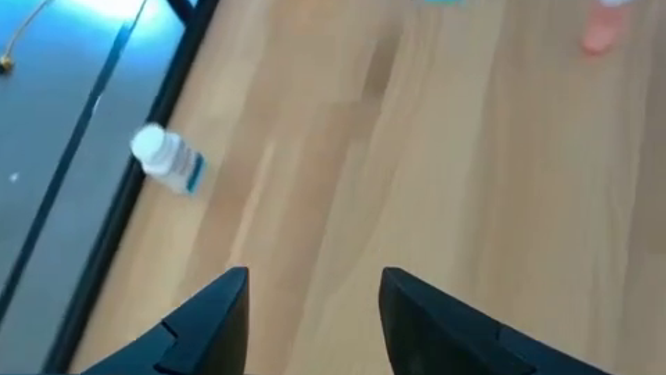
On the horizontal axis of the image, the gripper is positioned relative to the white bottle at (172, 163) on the right.
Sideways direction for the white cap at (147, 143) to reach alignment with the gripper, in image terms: right.
